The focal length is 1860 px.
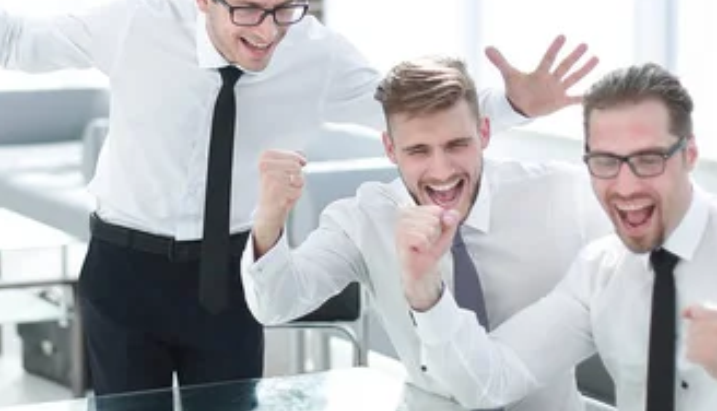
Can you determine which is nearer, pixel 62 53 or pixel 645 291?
pixel 645 291

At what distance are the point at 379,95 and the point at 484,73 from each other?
5.98 metres

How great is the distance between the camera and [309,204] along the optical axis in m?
5.64

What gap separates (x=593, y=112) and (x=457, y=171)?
351mm

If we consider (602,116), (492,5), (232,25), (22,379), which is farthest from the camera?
(492,5)

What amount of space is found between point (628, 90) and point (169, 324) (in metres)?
1.20

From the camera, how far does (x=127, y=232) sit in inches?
141

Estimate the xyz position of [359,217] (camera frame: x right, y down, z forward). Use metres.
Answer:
(0.00, 0.02, 3.17)

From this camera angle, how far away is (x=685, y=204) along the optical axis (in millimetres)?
2810

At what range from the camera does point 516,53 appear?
28.8 ft

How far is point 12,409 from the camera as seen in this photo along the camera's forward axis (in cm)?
325

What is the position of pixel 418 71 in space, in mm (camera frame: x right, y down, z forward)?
(97, -217, 3001)

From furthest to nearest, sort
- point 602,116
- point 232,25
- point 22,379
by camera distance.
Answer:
point 22,379 → point 232,25 → point 602,116

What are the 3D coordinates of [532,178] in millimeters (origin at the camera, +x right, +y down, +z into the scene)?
(299, -47, 3218)

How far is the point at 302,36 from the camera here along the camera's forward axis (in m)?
3.62

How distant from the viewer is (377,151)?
6.79 m

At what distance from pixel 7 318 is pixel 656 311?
3.60 m

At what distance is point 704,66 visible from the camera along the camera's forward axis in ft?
24.9

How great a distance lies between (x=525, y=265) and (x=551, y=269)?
0.05 metres

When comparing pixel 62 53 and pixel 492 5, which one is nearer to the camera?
pixel 62 53

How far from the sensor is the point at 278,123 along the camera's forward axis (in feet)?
11.9

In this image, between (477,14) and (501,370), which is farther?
(477,14)

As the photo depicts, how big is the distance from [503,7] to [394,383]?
5.76m
